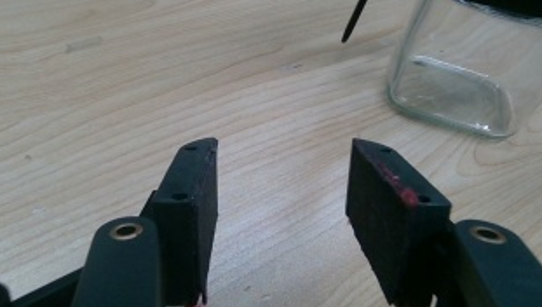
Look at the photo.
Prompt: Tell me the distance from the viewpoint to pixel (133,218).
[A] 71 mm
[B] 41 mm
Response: [A]

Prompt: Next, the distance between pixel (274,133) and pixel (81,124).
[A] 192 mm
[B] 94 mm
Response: [B]

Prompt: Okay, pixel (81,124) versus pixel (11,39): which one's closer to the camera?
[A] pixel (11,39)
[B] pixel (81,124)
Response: [B]

